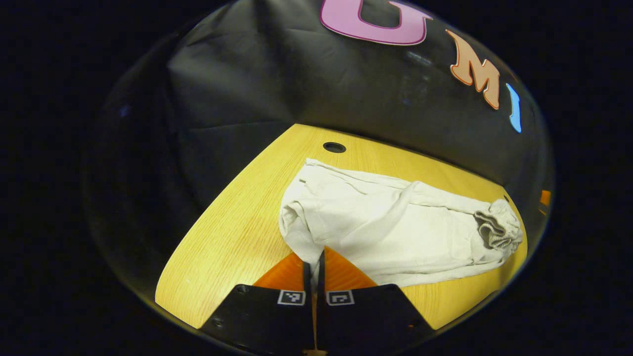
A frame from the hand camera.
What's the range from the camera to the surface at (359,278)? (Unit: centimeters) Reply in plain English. Its depth is about 8.6cm.
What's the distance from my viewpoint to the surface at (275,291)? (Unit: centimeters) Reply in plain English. I'd estimate 6.3cm.
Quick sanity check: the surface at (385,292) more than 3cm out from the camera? Yes
